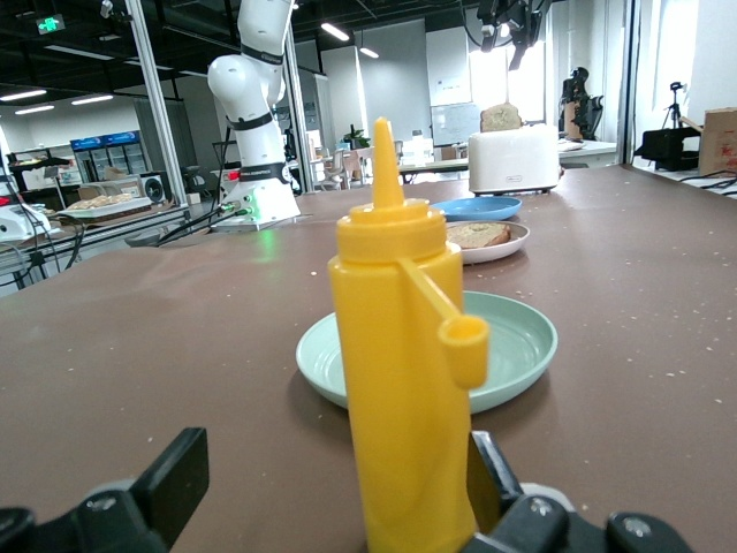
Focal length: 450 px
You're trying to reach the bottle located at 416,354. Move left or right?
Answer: Easy: right.
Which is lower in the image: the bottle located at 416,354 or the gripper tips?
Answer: In the image, the gripper tips appear lower than the bottle located at 416,354.
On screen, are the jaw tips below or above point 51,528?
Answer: The jaw tips appear above point 51,528 in the photo.
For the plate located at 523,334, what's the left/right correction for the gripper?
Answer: Best guess: 13.6 cm to the right.
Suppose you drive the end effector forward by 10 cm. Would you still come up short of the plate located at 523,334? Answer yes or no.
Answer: yes
